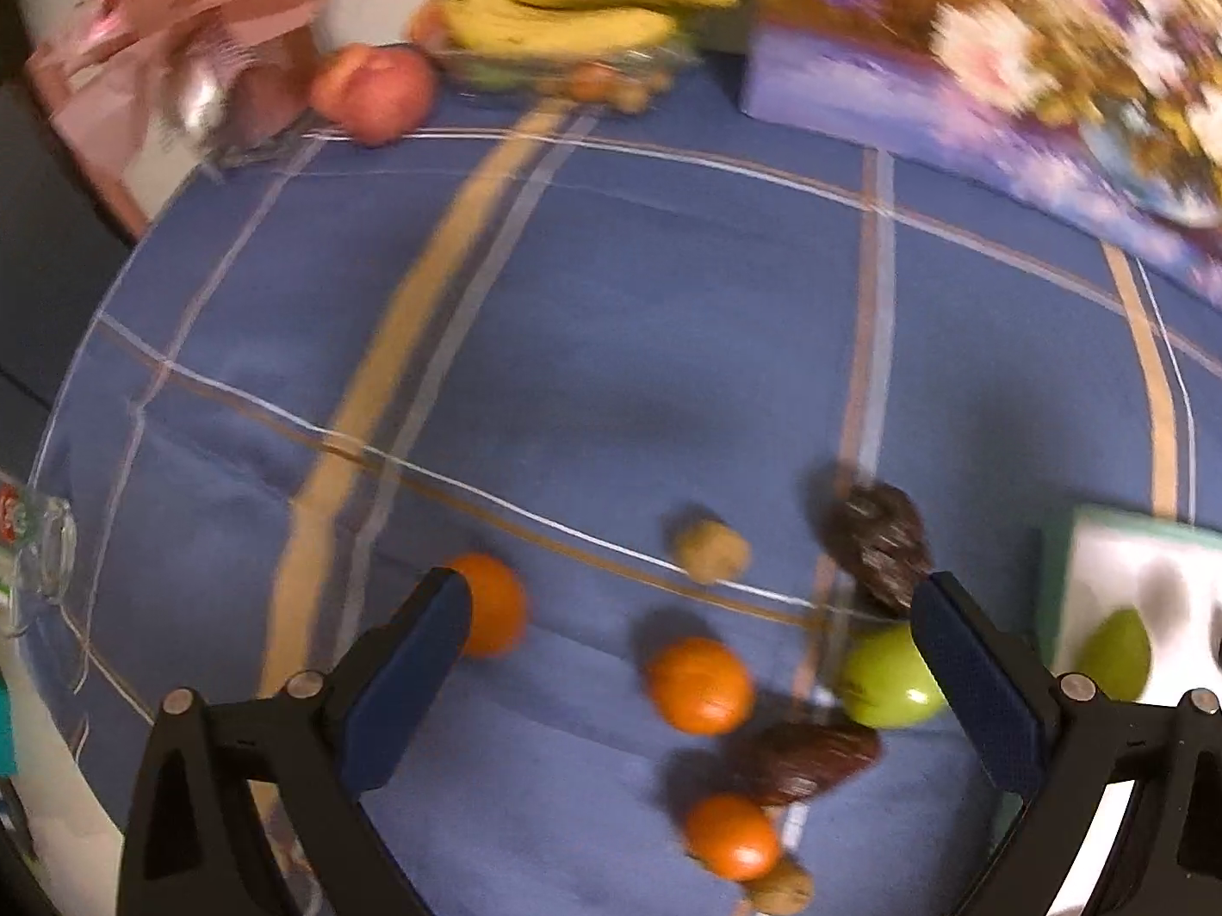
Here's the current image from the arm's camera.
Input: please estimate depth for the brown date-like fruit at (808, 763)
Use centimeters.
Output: 15.1 centimeters
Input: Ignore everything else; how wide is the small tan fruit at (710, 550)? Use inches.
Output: 1.1 inches
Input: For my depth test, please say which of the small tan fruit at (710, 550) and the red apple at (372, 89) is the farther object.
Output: the red apple
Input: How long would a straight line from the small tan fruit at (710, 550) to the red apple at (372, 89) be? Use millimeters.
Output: 370 millimeters
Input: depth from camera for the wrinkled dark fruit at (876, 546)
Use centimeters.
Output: 18.4 centimeters
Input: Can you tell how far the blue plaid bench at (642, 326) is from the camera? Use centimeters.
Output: 24.7 centimeters
